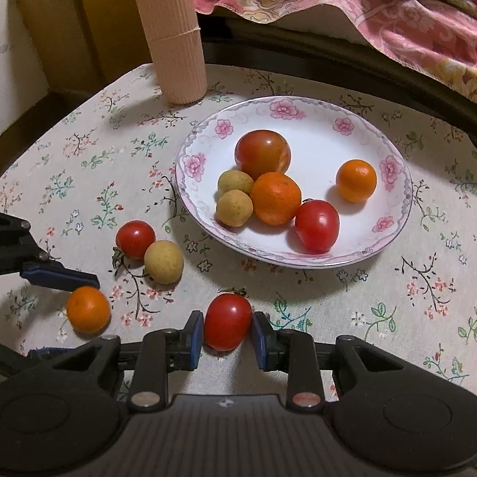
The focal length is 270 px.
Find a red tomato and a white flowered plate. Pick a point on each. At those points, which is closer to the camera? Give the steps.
Red tomato: pixel (228, 321), depth: about 14.2 cm
White flowered plate: pixel (315, 121), depth: about 22.8 cm
Comparison: 14.2 < 22.8
Closer: red tomato
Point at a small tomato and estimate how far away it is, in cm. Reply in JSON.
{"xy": [135, 239], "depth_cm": 18.0}
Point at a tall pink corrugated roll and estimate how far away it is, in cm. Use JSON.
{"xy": [175, 55], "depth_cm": 22.9}
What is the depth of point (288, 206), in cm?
17.0
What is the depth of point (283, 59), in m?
0.251
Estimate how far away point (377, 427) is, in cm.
3.9
